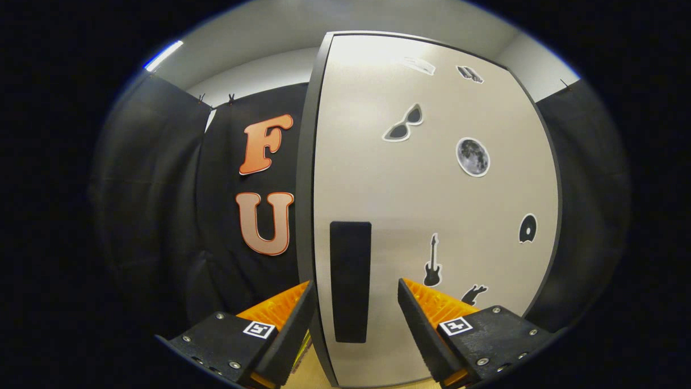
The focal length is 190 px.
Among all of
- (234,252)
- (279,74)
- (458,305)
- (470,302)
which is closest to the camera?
(458,305)

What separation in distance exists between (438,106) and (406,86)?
44mm

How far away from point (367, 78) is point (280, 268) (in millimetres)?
774

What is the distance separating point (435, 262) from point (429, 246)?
0.070 ft

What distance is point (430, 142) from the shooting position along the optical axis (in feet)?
0.531

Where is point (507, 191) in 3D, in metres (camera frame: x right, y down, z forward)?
(0.180, -0.008, 0.149)

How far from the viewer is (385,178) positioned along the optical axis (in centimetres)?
16.3

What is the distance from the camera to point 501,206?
14.9cm

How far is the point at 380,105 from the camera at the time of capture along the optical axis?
0.558 ft

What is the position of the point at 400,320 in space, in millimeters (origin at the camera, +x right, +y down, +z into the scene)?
(55, 149, 143)

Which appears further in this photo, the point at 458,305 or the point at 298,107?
the point at 298,107

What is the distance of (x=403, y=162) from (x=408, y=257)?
0.330 feet

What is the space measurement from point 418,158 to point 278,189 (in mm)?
639

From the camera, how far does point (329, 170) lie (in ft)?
0.555

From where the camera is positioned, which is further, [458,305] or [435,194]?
[435,194]

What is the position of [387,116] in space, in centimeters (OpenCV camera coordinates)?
(4.1, -9.0, 16.8)

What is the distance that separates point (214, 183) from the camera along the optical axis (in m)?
0.752

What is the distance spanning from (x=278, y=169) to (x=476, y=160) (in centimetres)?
70.0

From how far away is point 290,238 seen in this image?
26.73 inches

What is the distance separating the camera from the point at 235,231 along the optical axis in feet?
2.356

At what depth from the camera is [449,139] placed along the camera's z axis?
6.30 inches

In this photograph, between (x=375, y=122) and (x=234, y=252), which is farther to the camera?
(x=234, y=252)

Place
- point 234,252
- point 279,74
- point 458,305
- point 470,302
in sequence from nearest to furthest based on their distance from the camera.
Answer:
point 458,305 < point 470,302 < point 234,252 < point 279,74
